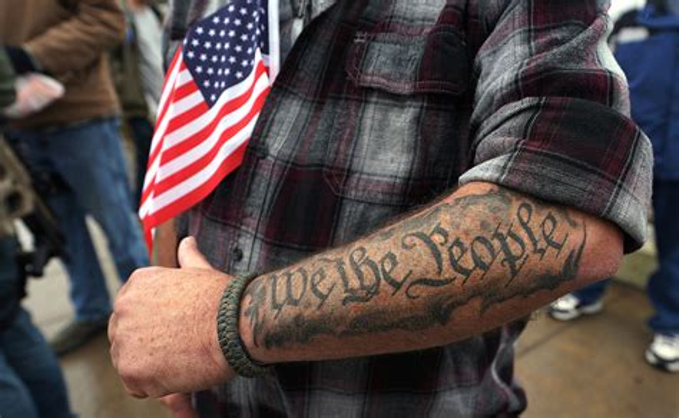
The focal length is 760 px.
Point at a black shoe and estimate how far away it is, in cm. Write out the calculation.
Location: (78, 335)
Endpoints: (52, 348), (108, 319)
Apparent size = √((108 - 52)² + (348 - 319)²) = 63 px
Actual size ≈ 19.6 cm
Distance = focal length × actual size / apparent size = 760 × 19.6 / 63 = 236.4 cm
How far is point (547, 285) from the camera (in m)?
0.73
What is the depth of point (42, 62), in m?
1.89
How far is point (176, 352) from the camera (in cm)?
81.6
